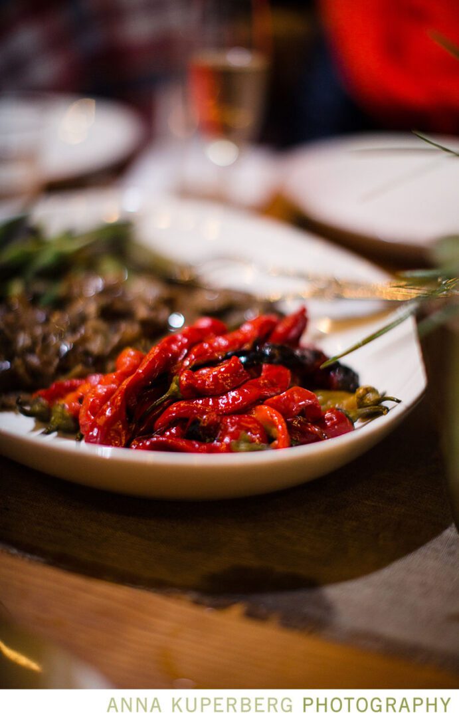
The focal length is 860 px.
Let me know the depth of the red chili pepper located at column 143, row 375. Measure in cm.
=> Around 40.5 centimeters.
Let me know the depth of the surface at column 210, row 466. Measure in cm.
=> Around 35.9 centimeters.
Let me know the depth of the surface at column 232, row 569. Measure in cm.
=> Around 36.2 centimeters.
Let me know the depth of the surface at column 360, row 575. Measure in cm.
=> Around 36.0 centimeters.
